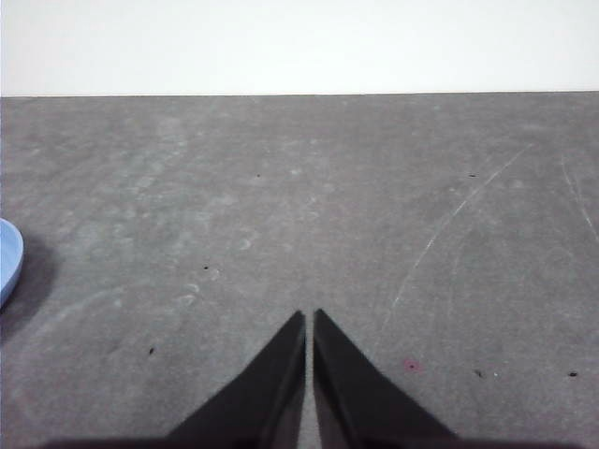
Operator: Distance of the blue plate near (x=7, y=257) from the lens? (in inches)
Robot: Roughly 12.9 inches
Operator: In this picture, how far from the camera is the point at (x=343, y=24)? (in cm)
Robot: Roughly 63.5 centimeters
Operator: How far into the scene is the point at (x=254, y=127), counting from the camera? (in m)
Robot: Roughly 0.581 meters
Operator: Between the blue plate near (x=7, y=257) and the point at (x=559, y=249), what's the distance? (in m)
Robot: Roughly 0.434 meters
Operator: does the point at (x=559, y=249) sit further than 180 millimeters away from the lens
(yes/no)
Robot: Yes
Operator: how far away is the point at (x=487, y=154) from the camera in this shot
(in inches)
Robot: Roughly 19.3 inches
